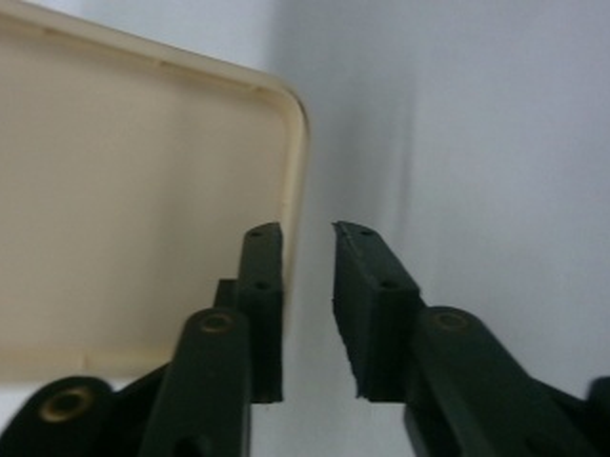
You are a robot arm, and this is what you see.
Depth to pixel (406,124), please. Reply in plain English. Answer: Pixel (406,124) is at a depth of 6.5 inches.
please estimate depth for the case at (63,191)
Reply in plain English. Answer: In camera coordinates, the case at (63,191) has a depth of 3.9 inches.
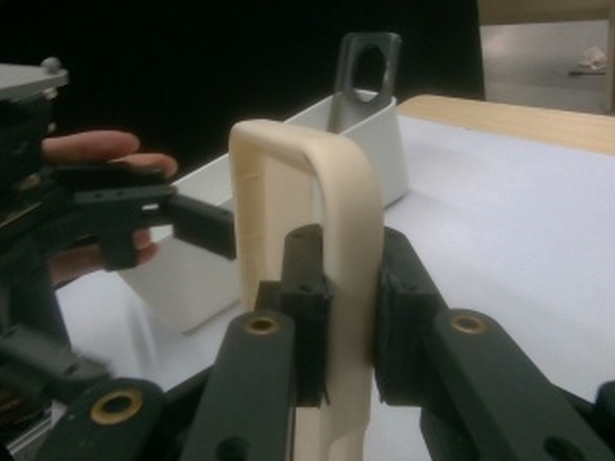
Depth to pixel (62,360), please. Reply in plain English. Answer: Pixel (62,360) is at a depth of 5.1 inches.
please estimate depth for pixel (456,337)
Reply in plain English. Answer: In camera coordinates, pixel (456,337) has a depth of 2.6 inches.
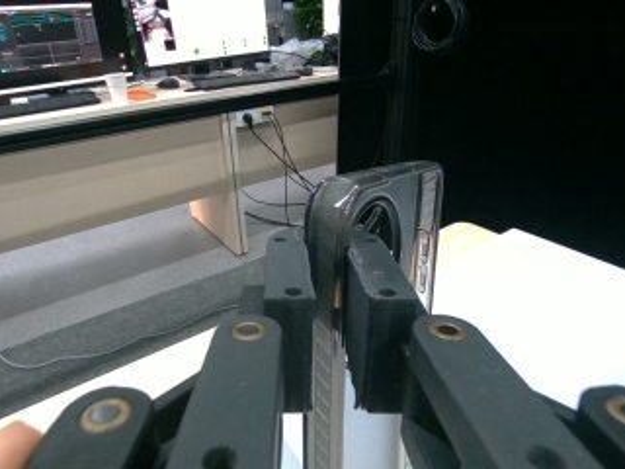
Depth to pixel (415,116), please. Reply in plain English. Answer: Pixel (415,116) is at a depth of 59.5 inches.
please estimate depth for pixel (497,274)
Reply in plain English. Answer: In camera coordinates, pixel (497,274) has a depth of 23.9 inches.
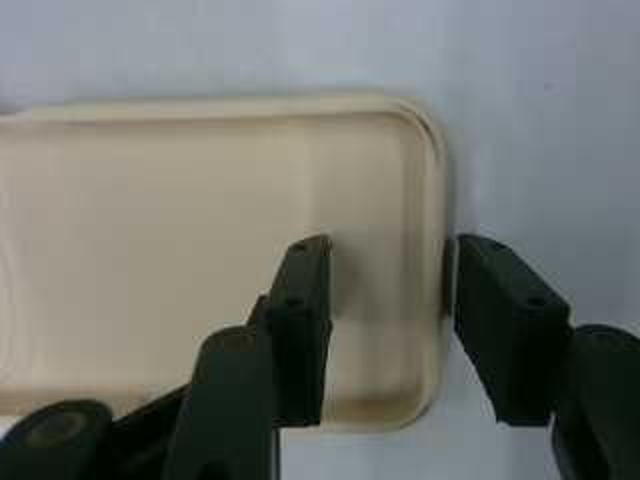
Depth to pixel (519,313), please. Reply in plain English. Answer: Pixel (519,313) is at a depth of 2.6 inches.
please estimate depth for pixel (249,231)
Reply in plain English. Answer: In camera coordinates, pixel (249,231) has a depth of 4.5 inches.
